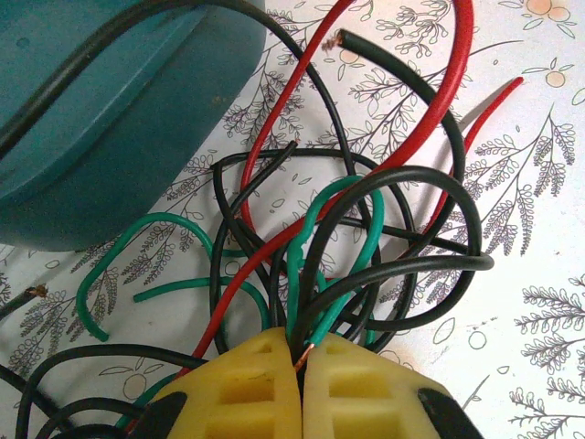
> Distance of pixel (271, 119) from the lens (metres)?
0.144 metres.
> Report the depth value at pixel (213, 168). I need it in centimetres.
14.6 centimetres.
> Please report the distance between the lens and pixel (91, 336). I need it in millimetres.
128 millimetres.
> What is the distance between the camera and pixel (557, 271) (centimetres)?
12.7 centimetres.
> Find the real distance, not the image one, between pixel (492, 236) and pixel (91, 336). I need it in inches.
6.0 inches.
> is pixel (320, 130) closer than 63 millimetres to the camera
No.
